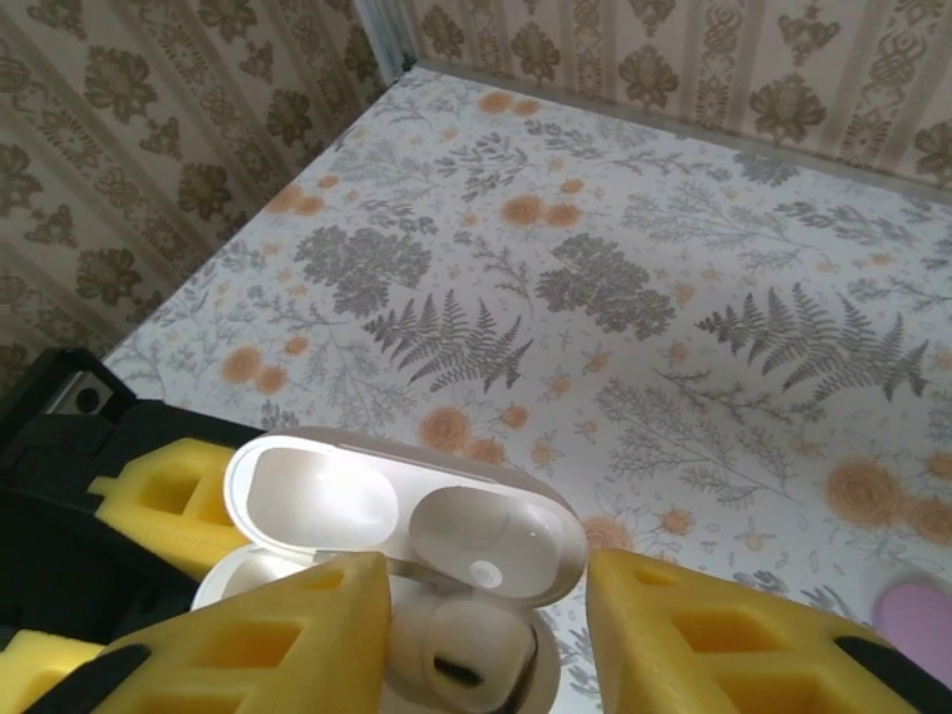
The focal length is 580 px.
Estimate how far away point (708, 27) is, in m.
0.525
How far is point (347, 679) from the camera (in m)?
0.069
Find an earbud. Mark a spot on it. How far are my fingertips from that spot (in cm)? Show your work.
Where the fingertips would meet: at (487, 577), depth ≈ 9.3 cm
Earbud: at (461, 650), depth ≈ 8.9 cm
Forward = object depth - fingertip depth = 8.9 - 9.3 = -0.4 cm
Right of the fingertips ≈ -0.4 cm
Down from the fingertips ≈ 1.0 cm
Straight-line distance = √(forward² + right² + down²) = √((-0.4)² + (-0.4)² + 1.0²) = 1.1 cm
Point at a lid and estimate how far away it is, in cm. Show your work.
Position in the image: (308, 491)
Edges: (225, 477), (587, 548)
Size in pixels = √((587 - 225)² + (548 - 477)²) = 369 px
True size ≈ 5.9 cm
Distance = focal length × true size / size in pixels = 580 × 5.9 / 369 = 9.3 cm
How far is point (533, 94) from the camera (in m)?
0.678
